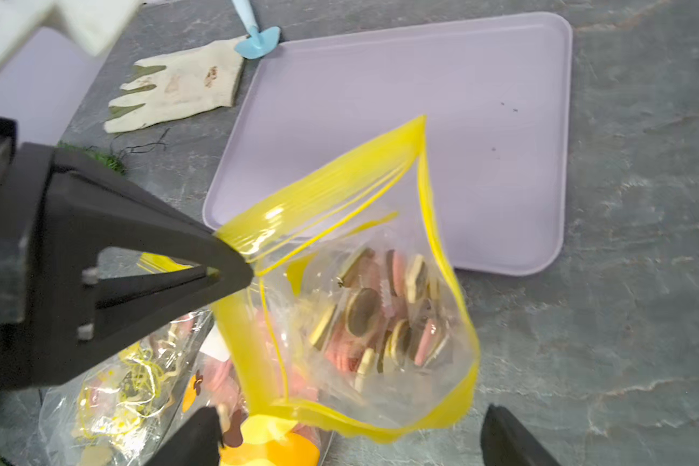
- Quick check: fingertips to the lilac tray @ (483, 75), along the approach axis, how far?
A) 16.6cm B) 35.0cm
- B
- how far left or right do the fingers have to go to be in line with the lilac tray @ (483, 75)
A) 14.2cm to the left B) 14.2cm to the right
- B
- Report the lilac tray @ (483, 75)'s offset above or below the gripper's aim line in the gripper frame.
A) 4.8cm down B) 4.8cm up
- B
